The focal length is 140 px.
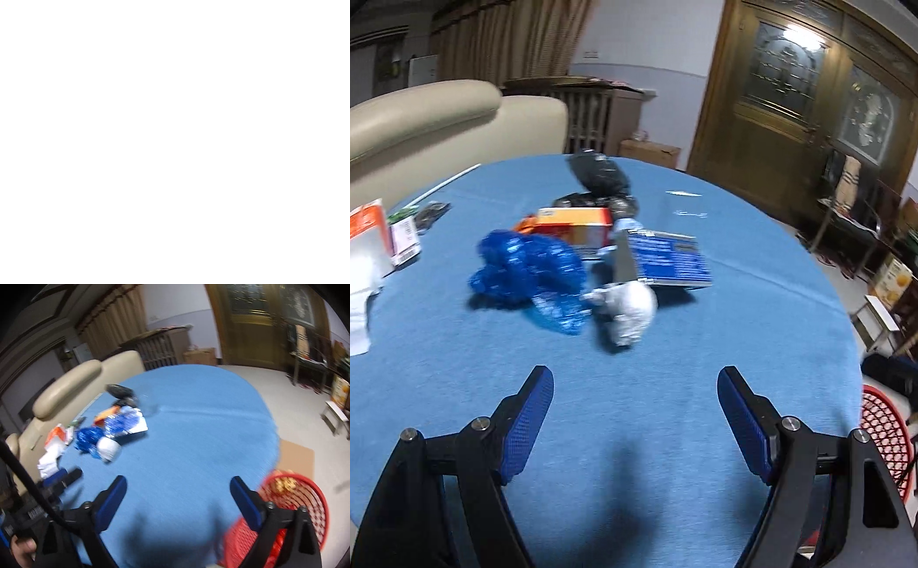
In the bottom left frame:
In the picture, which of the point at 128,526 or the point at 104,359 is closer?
the point at 128,526

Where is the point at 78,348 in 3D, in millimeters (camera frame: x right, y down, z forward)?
(-3016, -2777, 2601)

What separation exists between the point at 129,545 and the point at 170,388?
1.550 feet

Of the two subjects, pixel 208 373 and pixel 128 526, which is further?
pixel 208 373

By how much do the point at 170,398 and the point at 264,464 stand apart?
326 millimetres

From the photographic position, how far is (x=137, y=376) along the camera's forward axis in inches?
28.76

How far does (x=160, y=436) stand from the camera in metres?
0.299

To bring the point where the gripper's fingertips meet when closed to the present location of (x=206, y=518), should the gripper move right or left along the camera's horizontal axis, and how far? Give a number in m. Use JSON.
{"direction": "right", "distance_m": 0.040}

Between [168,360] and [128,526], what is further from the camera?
[168,360]

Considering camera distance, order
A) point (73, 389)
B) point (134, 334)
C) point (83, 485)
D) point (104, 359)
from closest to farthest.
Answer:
point (83, 485)
point (73, 389)
point (134, 334)
point (104, 359)

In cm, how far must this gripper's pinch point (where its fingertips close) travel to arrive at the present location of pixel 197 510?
8.2

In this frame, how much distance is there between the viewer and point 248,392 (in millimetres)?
338

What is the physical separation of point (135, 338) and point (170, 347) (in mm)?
655

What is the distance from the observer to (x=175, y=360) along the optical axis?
1888mm

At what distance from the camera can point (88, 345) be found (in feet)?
9.235

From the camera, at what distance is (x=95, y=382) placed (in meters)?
0.683

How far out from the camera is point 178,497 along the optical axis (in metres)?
0.192

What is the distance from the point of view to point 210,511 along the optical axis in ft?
0.536

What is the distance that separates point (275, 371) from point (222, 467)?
8.242ft

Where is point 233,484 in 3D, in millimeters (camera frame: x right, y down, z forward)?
(47, 38, 100)

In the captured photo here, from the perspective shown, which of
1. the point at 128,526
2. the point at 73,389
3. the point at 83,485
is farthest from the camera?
the point at 73,389

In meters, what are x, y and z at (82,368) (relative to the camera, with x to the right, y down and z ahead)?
(-0.557, -0.412, 0.572)

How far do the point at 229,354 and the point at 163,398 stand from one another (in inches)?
92.63

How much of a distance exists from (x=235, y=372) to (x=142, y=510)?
2.263 m

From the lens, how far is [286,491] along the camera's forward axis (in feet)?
0.710

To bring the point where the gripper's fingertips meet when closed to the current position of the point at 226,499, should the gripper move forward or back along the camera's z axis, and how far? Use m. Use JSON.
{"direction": "forward", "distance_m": 0.040}

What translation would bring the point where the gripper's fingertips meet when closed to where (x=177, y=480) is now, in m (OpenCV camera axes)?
(-0.001, 0.033, 0.084)
